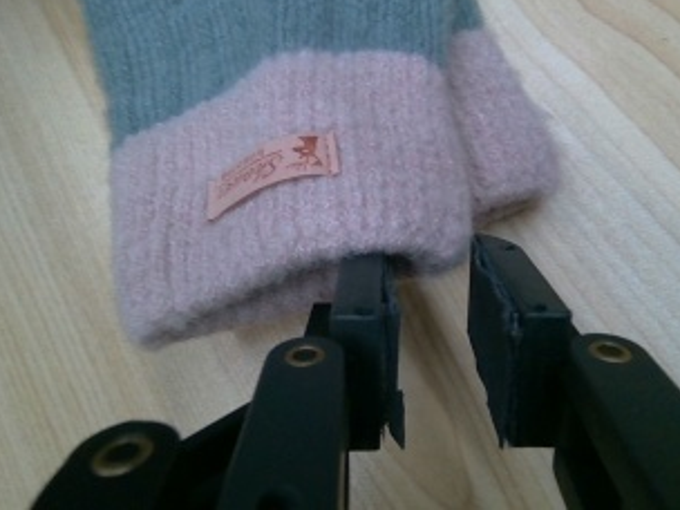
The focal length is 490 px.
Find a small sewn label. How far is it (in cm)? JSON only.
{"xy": [298, 157], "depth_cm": 11.0}
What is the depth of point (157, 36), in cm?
14.4
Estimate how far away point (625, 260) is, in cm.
12.8
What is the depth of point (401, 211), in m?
0.104
